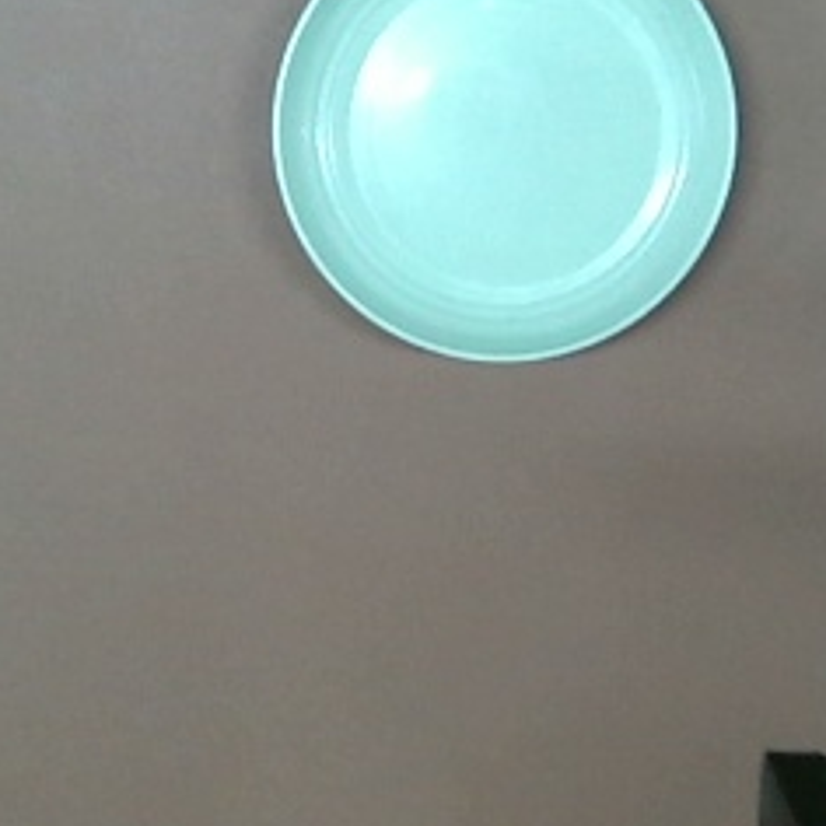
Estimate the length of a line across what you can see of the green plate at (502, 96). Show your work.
Actual size ≈ 19.8 cm
Edge pixels: (274, 127), (733, 127)
Apparent size = 733 − 274 = 459 px
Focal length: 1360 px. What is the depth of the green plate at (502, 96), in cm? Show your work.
Depth = focal length × actual size ÷ apparent size = 1360 × 19.8 ÷ 459 = 58.7 cm
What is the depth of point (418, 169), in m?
0.609
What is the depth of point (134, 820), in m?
0.660
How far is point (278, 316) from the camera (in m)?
0.625
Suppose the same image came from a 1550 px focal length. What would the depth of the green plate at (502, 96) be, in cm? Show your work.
Depth = focal length × actual size ÷ apparent size = 1550 × 19.8 ÷ 459 = 66.9 cm
